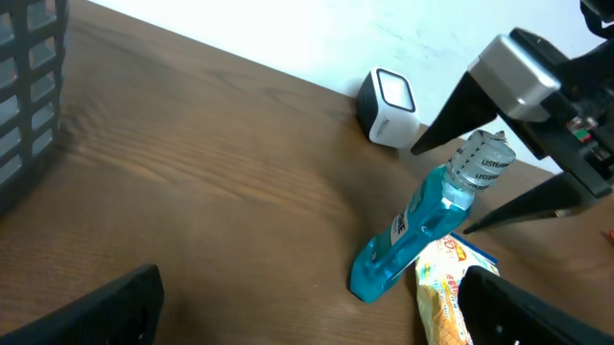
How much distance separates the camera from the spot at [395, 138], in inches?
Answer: 20.8
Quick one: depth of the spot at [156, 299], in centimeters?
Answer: 9.3
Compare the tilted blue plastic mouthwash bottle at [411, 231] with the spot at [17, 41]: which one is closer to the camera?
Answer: spot at [17, 41]
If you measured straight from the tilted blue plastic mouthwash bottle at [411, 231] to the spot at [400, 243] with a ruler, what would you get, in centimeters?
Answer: 1.6
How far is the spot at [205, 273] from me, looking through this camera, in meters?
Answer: 0.246
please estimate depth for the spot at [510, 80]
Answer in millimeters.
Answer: 157
